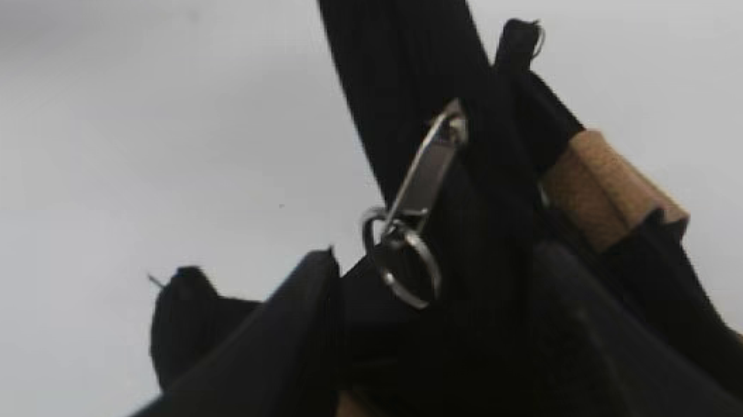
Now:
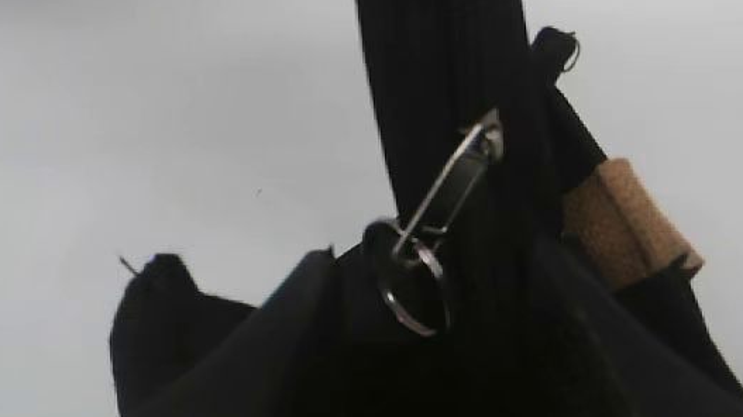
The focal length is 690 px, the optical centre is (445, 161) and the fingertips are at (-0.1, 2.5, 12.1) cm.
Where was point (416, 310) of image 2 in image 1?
[411, 286]
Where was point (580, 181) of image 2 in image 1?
[559, 154]
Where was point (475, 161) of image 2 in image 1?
[443, 147]
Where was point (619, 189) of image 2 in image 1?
[591, 158]
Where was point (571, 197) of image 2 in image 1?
[554, 172]
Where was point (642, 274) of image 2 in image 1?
[622, 233]
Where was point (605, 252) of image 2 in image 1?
[590, 218]
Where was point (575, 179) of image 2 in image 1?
[555, 153]
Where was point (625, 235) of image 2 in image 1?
[603, 200]
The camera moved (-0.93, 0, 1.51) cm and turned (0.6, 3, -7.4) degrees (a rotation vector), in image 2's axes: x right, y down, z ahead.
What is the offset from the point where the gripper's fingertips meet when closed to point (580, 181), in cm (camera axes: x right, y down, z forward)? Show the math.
Same point in image 1: (559, 154)
Lens distortion: small
Corrected for the turn = (559, 154) rotated by (-0.6, -3, 7.4) degrees = (522, 174)
Parallax in x = 522 - 580 = -58 px
Pixels from centre = 522 - 445 = 77 px
Depth = (focal length × move right - pixels from centre × move ahead) / parallax = (690 × (-0.93) - 77 × 1.51) / (-58) = (-641.7 - 116.27) / (-58) = -757.97 / (-58) = 13.1 cm
Right of the camera = (x - centre x) × depth / focal length = (580 - 445) × 13.1 / 690 = 2.6 cm
Down from the camera = (y - centre y) × depth / focal length = (181 - 161) × 13.1 / 690 = 0.4 cm
Offset = (right, down, depth) - fingertips = (2.6, 0.4, 13.1) - (-0.1, 2.5, 12.1) = (2.7, -2.1, 1.0) cm
Would closing now pinch that exact spot? no
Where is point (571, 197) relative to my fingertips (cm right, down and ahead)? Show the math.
Same point in image 1: (554, 172)
Lens distortion: small
Corrected for the turn = (554, 172) rotated by (-0.6, -3, 7.4) degrees = (515, 191)
Parallax in x = 515 - 571 = -56 px
Pixels from centre = 515 - 445 = 70 px
Depth = (focal length × move right - pixels from centre × move ahead) / parallax = (690 × (-0.93) - 70 × 1.51) / (-56) = (-641.7 - 105.7) / (-56) = -747.4 / (-56) = 13.3 cm
Right of the camera = (x - centre x) × depth / focal length = (571 - 445) × 13.3 / 690 = 2.4 cm
Down from the camera = (y - centre y) × depth / focal length = (197 - 161) × 13.3 / 690 = 0.7 cm
Offset = (right, down, depth) - fingertips = (2.4, 0.7, 13.3) - (-0.1, 2.5, 12.1) = (2.5, -1.8, 1.2) cm
Would closing now pinch that exact spot? no
